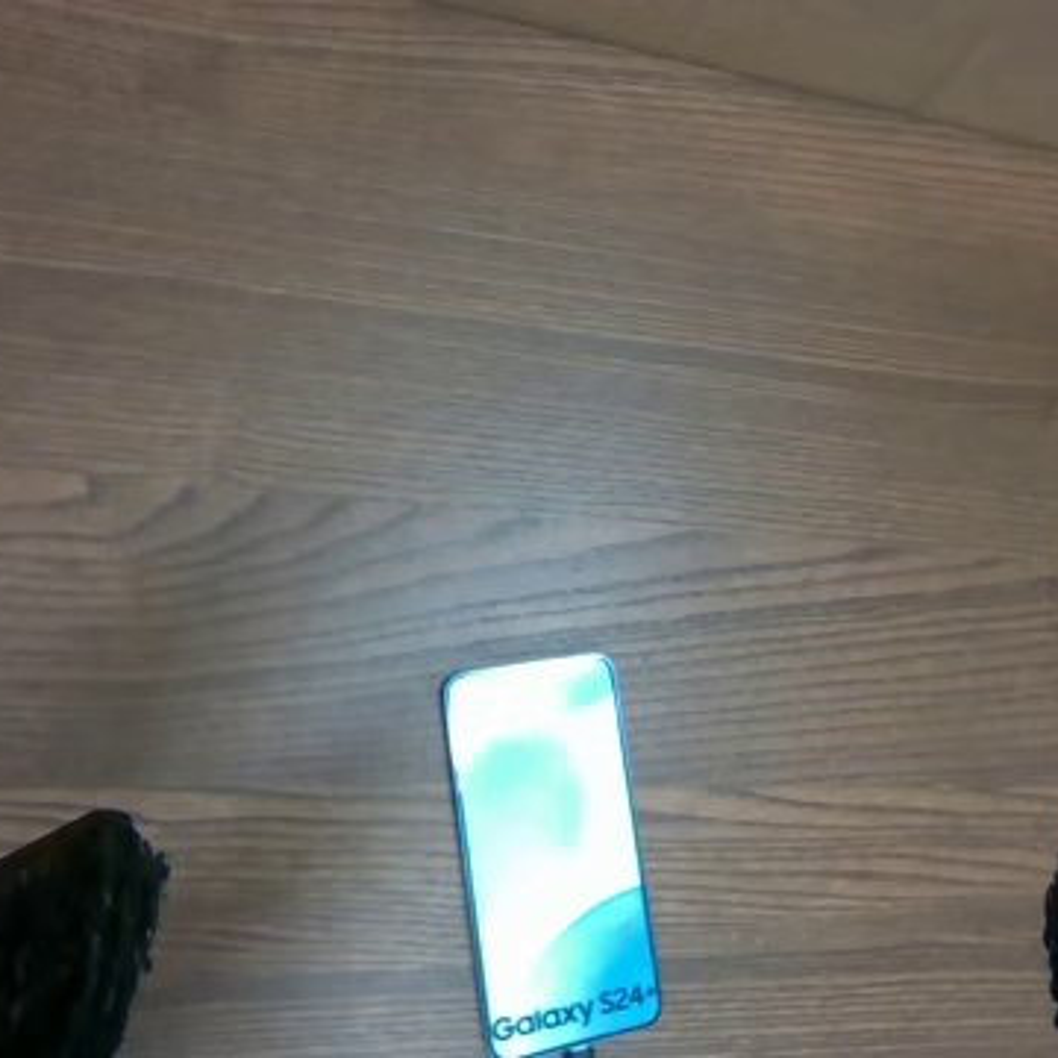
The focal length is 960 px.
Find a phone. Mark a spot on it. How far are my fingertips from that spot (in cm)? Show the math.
Where the fingertips would meet: at (606, 869), depth ≈ 9.5 cm
Phone: at (533, 715), depth ≈ 41.3 cm
Ahead = object depth − fingertip depth = 41.3 − 9.5 = 31.8 cm
Right of the fingertips ≈ -3.5 cm
Down from the fingertips ≈ 4.6 cm
Distance = √(ahead² + right² + down²) = √(31.8² + (-3.5)² + 4.6²) = 32.3 cm
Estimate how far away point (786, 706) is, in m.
0.458
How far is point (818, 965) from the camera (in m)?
0.438
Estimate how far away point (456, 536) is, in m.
0.426
